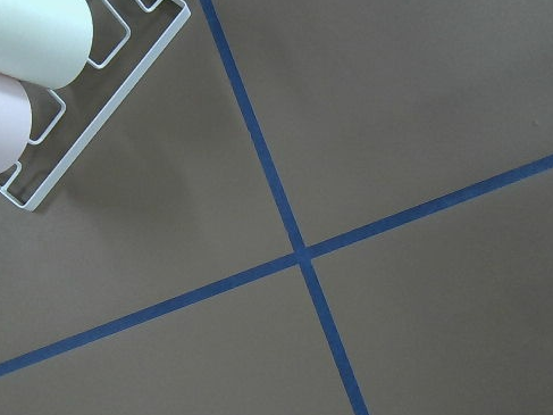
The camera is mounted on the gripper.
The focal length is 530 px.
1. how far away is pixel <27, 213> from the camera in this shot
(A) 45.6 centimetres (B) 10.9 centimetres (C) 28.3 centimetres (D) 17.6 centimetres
(A)
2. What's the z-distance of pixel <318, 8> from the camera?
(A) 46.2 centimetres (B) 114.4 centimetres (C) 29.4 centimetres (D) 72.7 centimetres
(A)
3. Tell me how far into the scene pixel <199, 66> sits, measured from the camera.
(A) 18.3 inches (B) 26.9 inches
(A)
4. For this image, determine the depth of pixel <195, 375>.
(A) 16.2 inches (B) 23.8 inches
(A)
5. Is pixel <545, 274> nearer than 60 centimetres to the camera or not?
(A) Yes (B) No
(A)
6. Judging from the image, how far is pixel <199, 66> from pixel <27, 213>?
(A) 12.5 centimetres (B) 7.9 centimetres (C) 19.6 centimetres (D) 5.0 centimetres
(C)
